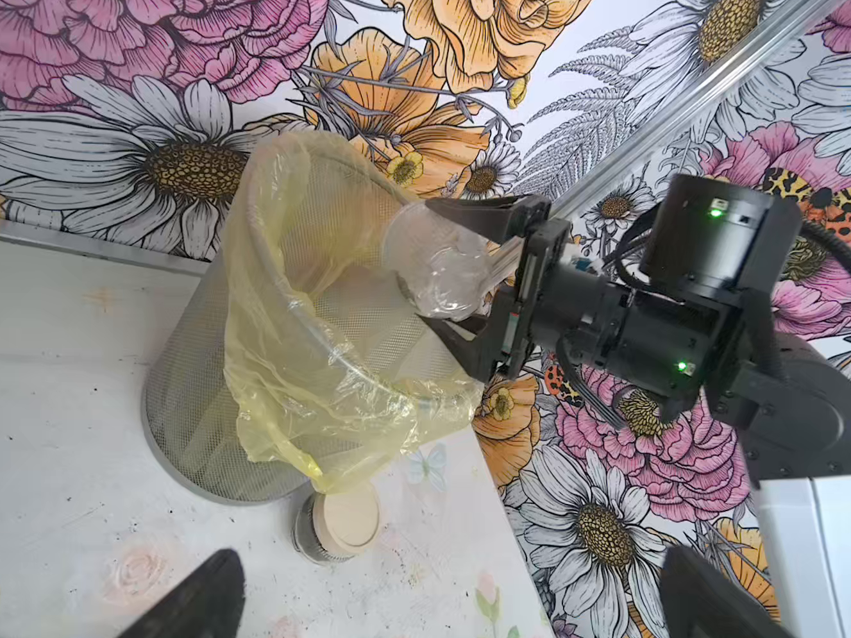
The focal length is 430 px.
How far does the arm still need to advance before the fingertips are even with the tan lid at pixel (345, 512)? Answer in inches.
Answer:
~10 inches
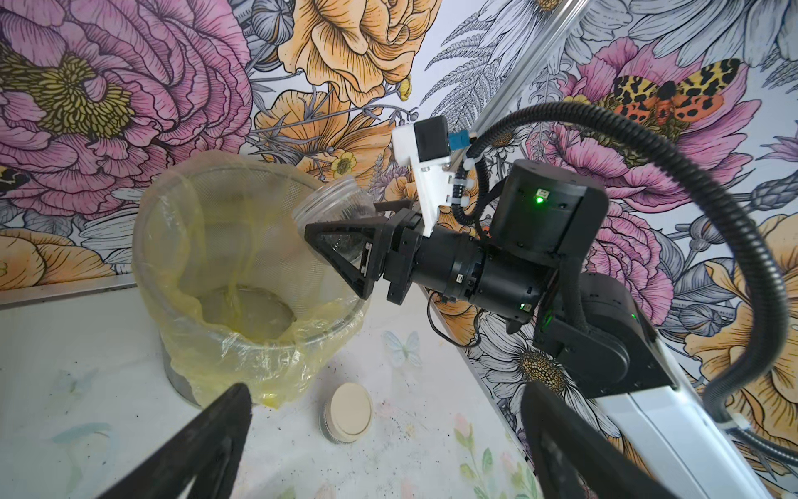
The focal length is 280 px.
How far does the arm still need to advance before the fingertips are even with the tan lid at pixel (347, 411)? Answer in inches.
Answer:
~9 inches
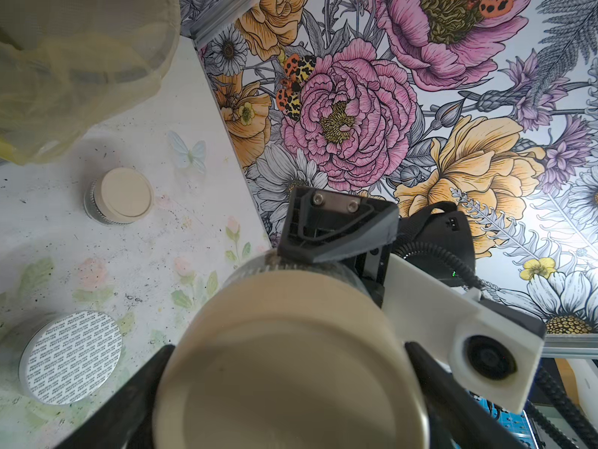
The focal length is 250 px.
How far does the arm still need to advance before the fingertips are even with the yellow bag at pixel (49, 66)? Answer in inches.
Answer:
~4 inches
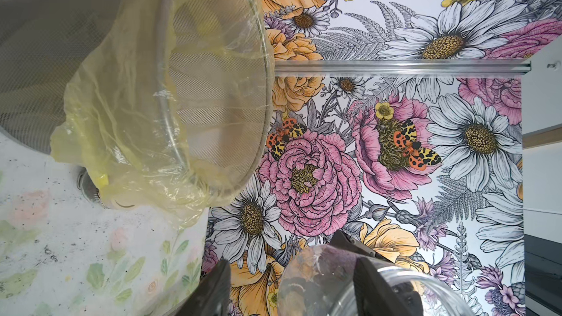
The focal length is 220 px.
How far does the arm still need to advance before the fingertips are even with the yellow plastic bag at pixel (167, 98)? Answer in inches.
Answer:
~4 inches
